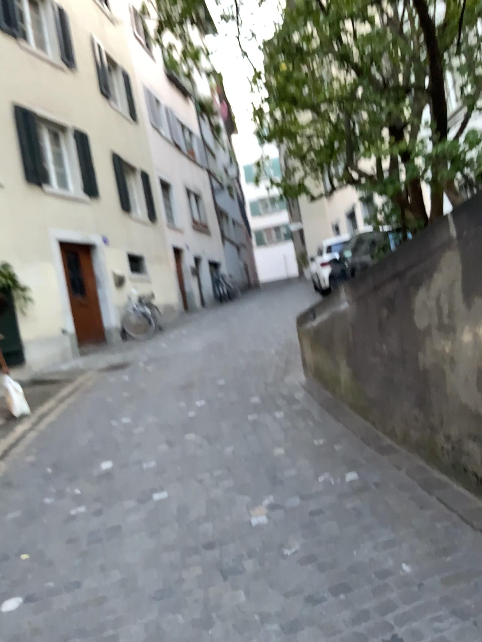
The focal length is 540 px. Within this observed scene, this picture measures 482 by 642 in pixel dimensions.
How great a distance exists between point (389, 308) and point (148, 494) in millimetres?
1975

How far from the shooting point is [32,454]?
4.77 m

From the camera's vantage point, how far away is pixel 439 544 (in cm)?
242

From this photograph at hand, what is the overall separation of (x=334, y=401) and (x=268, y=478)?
4.38ft

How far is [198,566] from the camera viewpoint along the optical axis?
103 inches

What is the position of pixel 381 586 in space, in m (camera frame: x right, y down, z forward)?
(0.58, 1.11, 2.20)

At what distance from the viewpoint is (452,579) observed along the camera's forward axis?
2184mm

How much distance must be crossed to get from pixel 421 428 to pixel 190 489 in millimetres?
1486

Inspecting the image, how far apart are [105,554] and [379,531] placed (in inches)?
57.0

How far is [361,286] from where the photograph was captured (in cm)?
406

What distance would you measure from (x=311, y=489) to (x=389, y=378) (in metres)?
0.95

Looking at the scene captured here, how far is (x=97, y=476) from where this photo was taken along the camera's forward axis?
3.95 metres

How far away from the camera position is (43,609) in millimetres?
2506

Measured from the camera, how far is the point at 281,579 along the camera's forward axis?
2.38 meters

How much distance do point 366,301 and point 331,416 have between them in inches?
39.4

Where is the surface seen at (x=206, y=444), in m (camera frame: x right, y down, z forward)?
(-0.27, 1.02, 4.24)

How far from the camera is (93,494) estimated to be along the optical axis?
3668 millimetres

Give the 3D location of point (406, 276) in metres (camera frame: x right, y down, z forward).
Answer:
(0.99, -0.23, 3.21)
